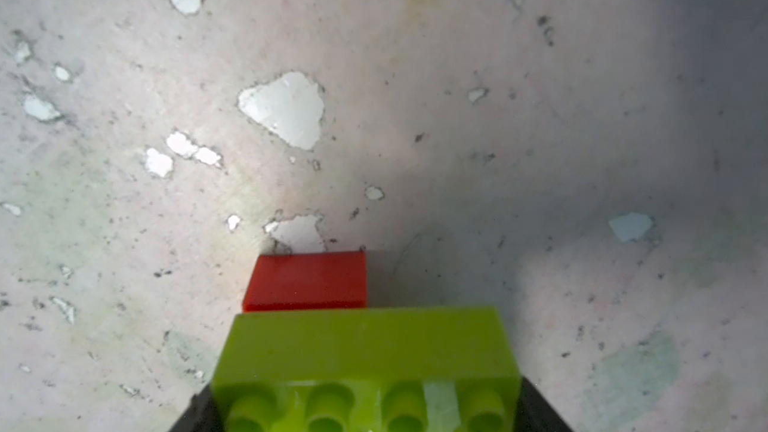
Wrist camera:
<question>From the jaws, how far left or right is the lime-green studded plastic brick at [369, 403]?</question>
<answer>0.2 centimetres to the right.</answer>
